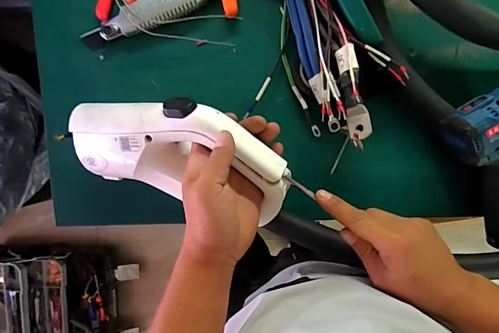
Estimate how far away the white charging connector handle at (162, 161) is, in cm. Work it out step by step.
Endpoints: (69, 115), (289, 182)
Actual span ≈ 22.9 cm
Span in pixels = √((289 - 69)² + (182 - 115)²) = 230 px
Focal length ≈ 350 px
Depth = focal length · actual span / span in pixels = 350 · 22.9 / 230 = 34.8 cm
